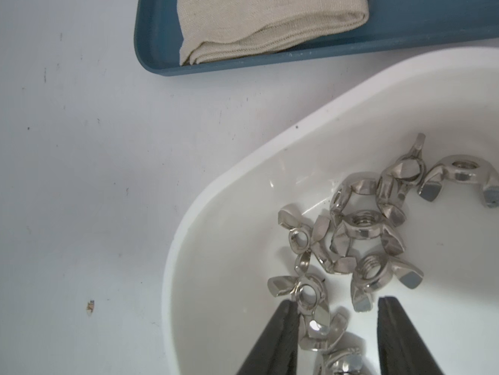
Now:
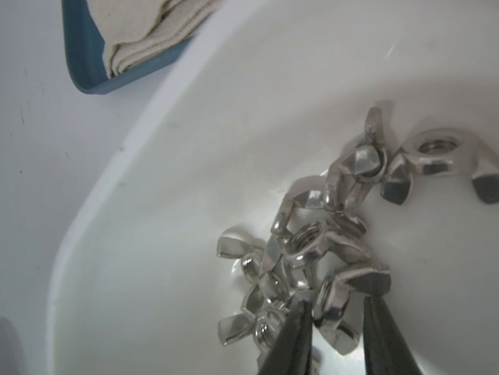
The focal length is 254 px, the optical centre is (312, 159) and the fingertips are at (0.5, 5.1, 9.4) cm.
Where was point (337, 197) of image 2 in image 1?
[388, 192]
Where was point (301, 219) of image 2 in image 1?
[351, 203]
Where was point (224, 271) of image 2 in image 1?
[272, 240]
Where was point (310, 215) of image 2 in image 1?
[357, 200]
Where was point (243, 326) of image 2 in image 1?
[287, 285]
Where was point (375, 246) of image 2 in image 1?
[407, 234]
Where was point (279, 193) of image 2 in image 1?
[334, 182]
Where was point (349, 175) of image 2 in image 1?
[395, 178]
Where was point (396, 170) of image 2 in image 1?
[433, 177]
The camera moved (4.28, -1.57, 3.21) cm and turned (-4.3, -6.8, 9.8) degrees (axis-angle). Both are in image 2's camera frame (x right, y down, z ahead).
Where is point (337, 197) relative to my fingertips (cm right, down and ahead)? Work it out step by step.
In image 1: (388, 192)
Lens distortion: small
With the camera's turn undone = (388, 192) rotated by (4.3, 6.8, -9.8) degrees = (425, 157)
Disparity in x = 425 - 337 = 88 px
Pixels from centre = 425 - 312 = 113 px
Depth = (focal length * move right - pixels from centre * move ahead) / disparity = (254 * 4.28 - 113 * 3.21) / 88 = (1087.12 - 362.73) / 88 = 724.39 / 88 = 8.2 cm
Right of the camera = (x - centre x) * depth / focal length = (337 - 312) * 8.2 / 254 = 0.8 cm
Down from the camera = (y - centre y) * depth / focal length = (197 - 159) * 8.2 / 254 = 1.2 cm
Offset = (right, down, depth) - fingertips = (0.8, 1.2, 8.2) - (0.5, 5.1, 9.4) = (0.3, -3.9, -1.2) cm
Between the fingers? no
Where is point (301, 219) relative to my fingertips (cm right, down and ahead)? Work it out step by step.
In image 1: (351, 203)
Lens distortion: small
With the camera's turn undone = (351, 203) rotated by (4.3, 6.8, -9.8) degrees = (387, 175)
Disparity in x = 387 - 301 = 86 px
Pixels from centre = 387 - 312 = 75 px
Depth = (focal length * move right - pixels from centre * move ahead) / disparity = (254 * 4.28 - 75 * 3.21) / 86 = (1087.12 - 240.75) / 86 = 846.37 / 86 = 9.8 cm
Right of the camera = (x - centre x) * depth / focal length = (301 - 312) * 9.8 / 254 = -0.4 cm
Down from the camera = (y - centre y) * depth / focal length = (219 - 159) * 9.8 / 254 = 2.3 cm
Offset = (right, down, depth) - fingertips = (-0.4, 2.3, 9.8) - (0.5, 5.1, 9.4) = (-0.9, -2.8, 0.4) cm
Between the fingers? no
